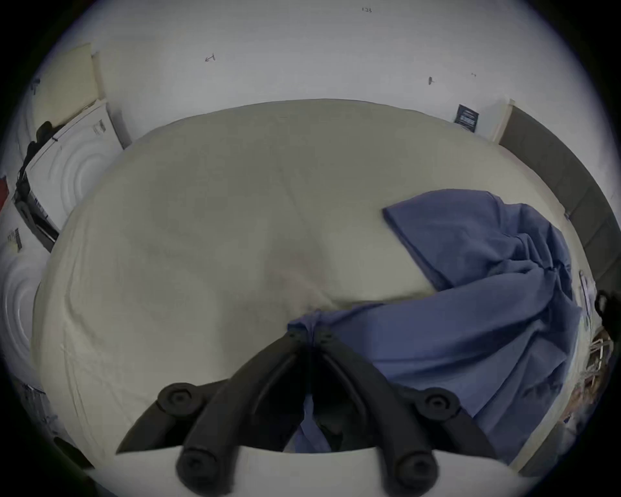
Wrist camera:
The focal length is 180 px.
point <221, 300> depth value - 12.9cm
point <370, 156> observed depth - 25.3cm
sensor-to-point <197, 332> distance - 11.4cm
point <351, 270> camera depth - 14.3cm
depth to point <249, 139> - 30.0cm
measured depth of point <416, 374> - 10.1cm
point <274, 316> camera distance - 12.3cm
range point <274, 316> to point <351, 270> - 6.9cm
